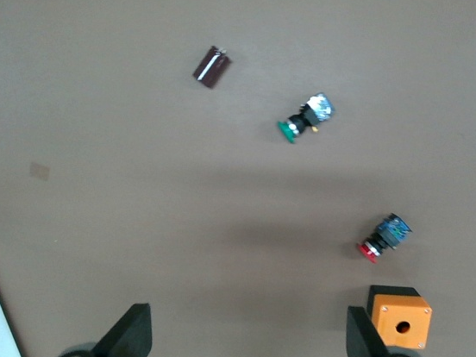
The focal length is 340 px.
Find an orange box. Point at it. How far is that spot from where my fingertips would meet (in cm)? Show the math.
Where the fingertips would meet: pixel (251, 313), depth ≈ 16.4 cm
Orange box: pixel (401, 317), depth ≈ 49.8 cm
Forward = object depth - fingertip depth = 49.8 - 16.4 = 33.4 cm
Right of the fingertips ≈ 20.2 cm
Down from the fingertips ≈ 12.9 cm
Total distance = sqrt(forward^2 + right^2 + down^2) = sqrt(33.4^2 + 20.2^2 + 12.9^2) = 41.1 cm
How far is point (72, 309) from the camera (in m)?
0.577
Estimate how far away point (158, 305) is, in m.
0.571
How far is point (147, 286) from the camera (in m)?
0.564
